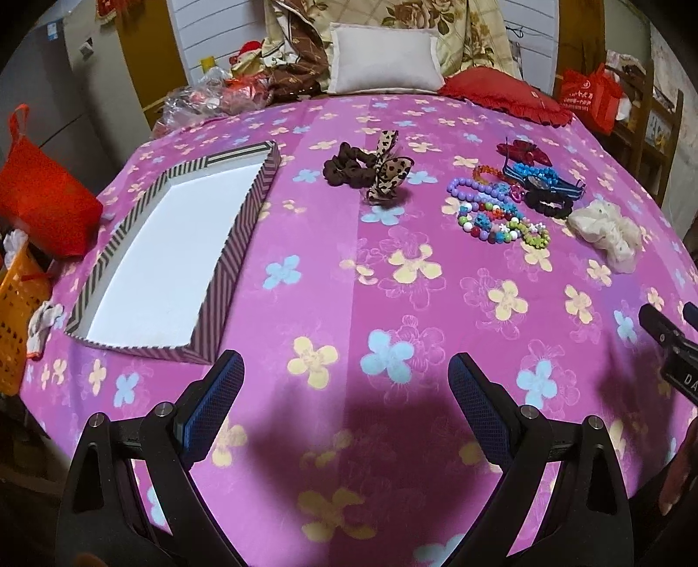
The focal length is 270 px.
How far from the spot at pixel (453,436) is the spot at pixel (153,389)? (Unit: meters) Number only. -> 0.235
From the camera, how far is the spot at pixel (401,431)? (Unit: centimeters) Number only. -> 14.8
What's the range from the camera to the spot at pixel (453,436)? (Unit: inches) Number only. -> 5.5
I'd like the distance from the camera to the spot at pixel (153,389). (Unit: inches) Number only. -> 6.9
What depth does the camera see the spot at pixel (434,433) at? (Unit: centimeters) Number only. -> 14.4
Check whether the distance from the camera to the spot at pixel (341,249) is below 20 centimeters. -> No.
